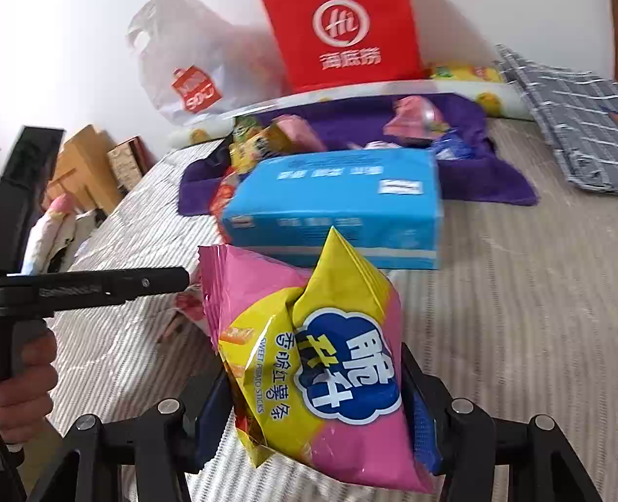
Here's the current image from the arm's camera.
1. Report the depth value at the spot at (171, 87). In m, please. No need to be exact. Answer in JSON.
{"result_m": 0.48}
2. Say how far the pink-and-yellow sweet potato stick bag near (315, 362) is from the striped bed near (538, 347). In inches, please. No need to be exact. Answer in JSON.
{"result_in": 6}
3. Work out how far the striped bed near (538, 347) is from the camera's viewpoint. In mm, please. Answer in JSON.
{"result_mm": 139}
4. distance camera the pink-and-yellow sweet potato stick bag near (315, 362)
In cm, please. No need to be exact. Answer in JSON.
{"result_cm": 9}
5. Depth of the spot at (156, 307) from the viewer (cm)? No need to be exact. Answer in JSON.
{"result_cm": 25}
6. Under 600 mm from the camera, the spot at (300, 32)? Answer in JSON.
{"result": true}
